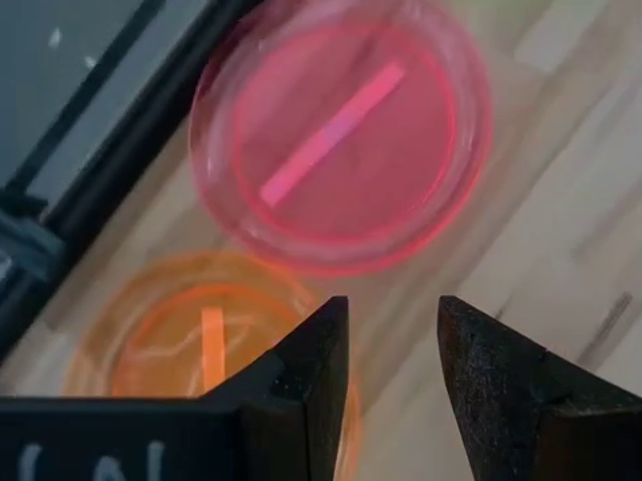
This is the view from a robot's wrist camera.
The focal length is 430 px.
Q1. Which of the spot at (123, 140) and the spot at (494, 307) is at the front, depth-wise?
A1. the spot at (494, 307)

Q2. The spot at (95, 239) or the spot at (281, 358), farther from camera?
A2. the spot at (95, 239)

Q3. distance from camera to the spot at (75, 390)?
A3. 243 millimeters

Q4. If I'm looking through this camera, how far away is the spot at (280, 154)?
A4. 233 millimeters

Q5. Give an estimate of the distance between the spot at (494, 307) and the spot at (123, 140).
A5. 214 millimeters

Q6. What depth would a depth sensor at the camera report for the spot at (452, 30)?
A6. 220 millimeters

